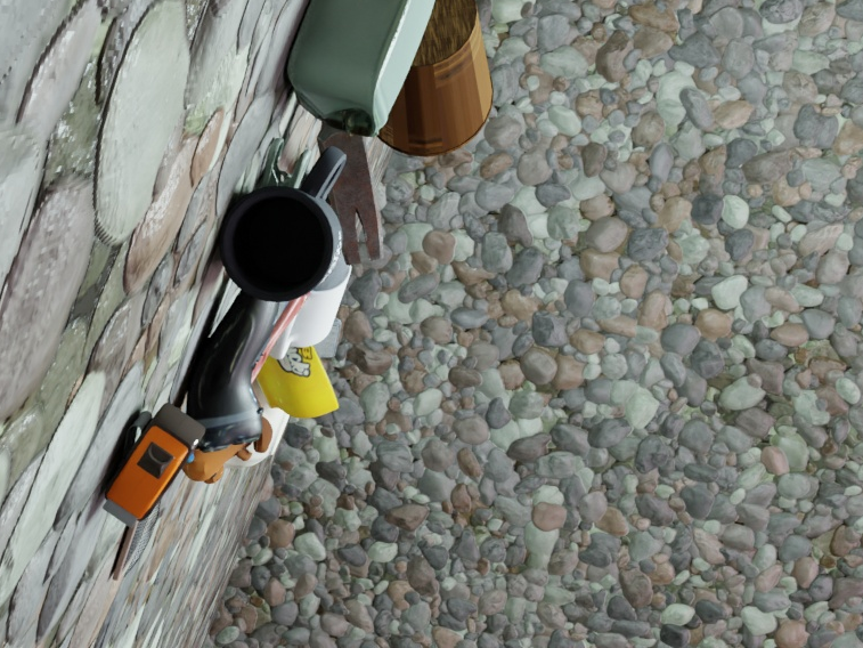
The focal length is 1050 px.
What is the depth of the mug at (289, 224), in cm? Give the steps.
Opposite edges: (321, 152), (320, 284)
Actual size ≈ 8.5 cm
Size in pixels = √((321 - 320)² + (284 - 152)²) = 132 px
Distance = focal length × actual size / size in pixels = 1050 × 8.5 / 132 = 67.6 cm
